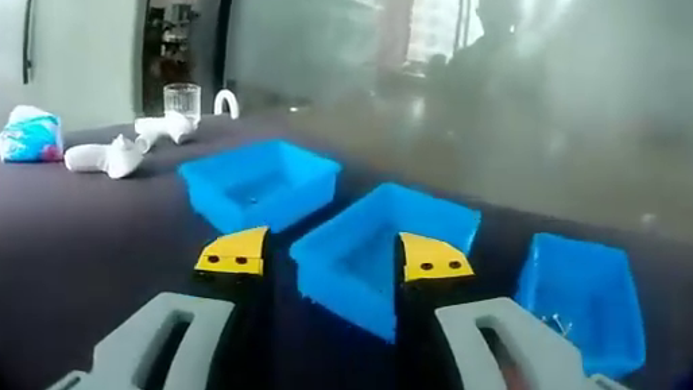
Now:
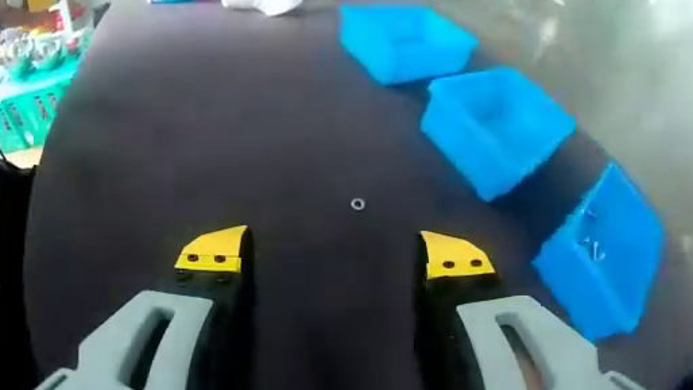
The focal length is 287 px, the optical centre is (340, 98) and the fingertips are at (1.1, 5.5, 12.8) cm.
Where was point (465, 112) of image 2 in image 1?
[348, 270]
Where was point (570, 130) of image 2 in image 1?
[478, 220]
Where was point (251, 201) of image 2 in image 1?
out of view
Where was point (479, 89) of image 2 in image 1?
[356, 227]
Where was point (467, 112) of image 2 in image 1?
[349, 269]
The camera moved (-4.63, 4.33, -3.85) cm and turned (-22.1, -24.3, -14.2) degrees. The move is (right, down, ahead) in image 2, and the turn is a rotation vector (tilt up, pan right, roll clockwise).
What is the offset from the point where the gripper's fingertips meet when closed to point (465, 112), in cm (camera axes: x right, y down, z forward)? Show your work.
In image 1: (348, 270)
Lens distortion: too large to triangulate
Depth by eye ≈ 22.4 cm
Right of the camera ≈ 10.5 cm
Down from the camera ≈ 1.2 cm
From the fingertips = (right, down, depth) - fingertips = (10.5, 1.2, 22.4) - (1.1, 5.5, 12.8) = (9.4, -4.3, 9.6) cm
Is that point where the fingertips would close? no
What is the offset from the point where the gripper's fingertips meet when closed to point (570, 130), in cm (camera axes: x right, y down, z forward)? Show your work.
In image 1: (478, 220)
Lens distortion: too large to triangulate
Depth by eye ≈ 23.2 cm
Right of the camera ≈ 24.7 cm
Down from the camera ≈ 3.3 cm
From the fingertips = (right, down, depth) - fingertips = (24.7, 3.3, 23.2) - (1.1, 5.5, 12.8) = (23.6, -2.2, 10.4) cm
Is that point where the fingertips would close? no
